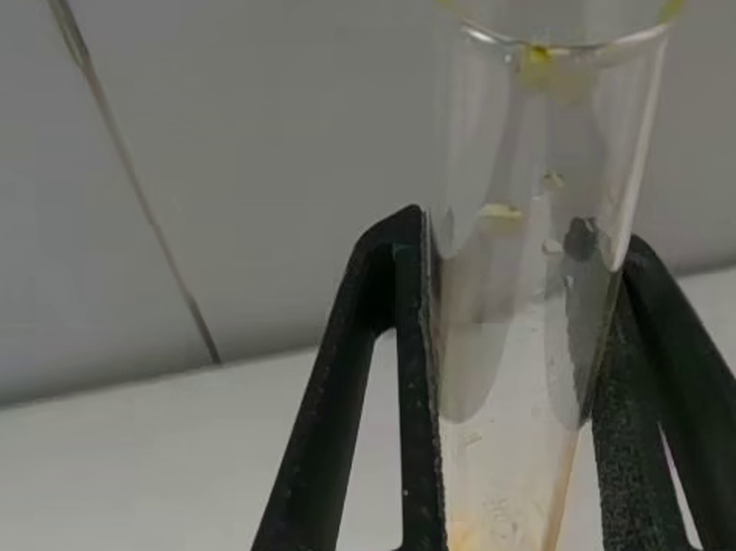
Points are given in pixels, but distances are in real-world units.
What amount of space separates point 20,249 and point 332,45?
0.477 feet

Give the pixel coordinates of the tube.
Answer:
(524, 426)

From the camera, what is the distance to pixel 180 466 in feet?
1.34

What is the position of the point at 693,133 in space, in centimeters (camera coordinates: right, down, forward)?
(12.5, -5.4, 37.6)

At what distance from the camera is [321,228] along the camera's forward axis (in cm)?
39.2

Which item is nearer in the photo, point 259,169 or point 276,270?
point 259,169

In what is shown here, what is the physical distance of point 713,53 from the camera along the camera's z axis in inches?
13.75

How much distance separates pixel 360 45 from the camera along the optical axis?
0.33m

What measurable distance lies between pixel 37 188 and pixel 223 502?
0.14 metres

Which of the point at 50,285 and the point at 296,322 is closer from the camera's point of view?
the point at 50,285

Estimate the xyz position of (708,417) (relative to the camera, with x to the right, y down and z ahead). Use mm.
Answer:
(33, 14, 95)

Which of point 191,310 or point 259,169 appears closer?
point 259,169

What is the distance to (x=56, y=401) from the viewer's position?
439 mm

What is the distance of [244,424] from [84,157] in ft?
0.42

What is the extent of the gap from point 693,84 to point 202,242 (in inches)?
7.63

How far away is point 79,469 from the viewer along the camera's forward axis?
415 mm

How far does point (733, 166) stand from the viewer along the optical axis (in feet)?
1.28

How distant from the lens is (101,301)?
409 mm
